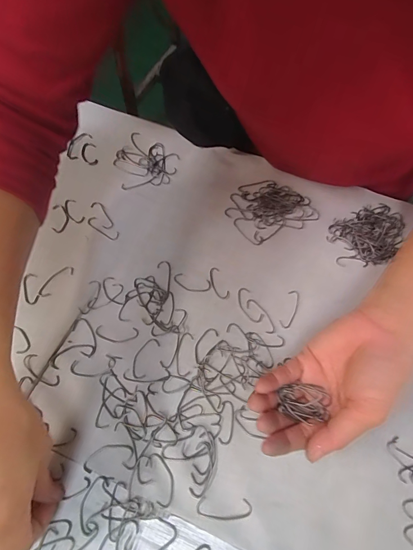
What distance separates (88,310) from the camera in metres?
0.323

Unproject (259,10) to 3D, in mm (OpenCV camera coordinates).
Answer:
(31, -154, 197)

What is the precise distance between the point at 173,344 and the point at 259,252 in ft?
0.442

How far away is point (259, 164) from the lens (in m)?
0.411

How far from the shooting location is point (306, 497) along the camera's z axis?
0.826 feet

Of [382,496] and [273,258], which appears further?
[273,258]

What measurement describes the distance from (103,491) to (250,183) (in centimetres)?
34.2

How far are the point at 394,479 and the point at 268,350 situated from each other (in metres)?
0.142

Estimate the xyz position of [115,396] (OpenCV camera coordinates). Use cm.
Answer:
(-7.8, 10.4, 28.5)

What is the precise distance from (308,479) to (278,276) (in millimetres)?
183

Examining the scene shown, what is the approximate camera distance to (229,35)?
0.213 meters

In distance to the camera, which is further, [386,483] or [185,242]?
[185,242]

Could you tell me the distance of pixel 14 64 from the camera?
0.750 ft

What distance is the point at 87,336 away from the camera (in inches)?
12.19

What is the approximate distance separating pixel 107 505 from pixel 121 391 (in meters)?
0.083

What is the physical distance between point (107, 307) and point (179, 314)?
70 mm

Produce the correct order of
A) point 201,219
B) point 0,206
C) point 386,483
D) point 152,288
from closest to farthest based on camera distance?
point 0,206 < point 386,483 < point 152,288 < point 201,219

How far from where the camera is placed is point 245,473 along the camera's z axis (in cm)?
25.8

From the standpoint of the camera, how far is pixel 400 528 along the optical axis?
0.242 meters

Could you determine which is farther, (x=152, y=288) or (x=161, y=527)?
(x=152, y=288)

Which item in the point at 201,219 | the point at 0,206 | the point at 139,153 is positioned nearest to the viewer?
the point at 0,206

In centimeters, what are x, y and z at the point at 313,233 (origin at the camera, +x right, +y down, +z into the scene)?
(12.0, -4.6, 36.8)

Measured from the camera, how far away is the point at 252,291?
335 mm
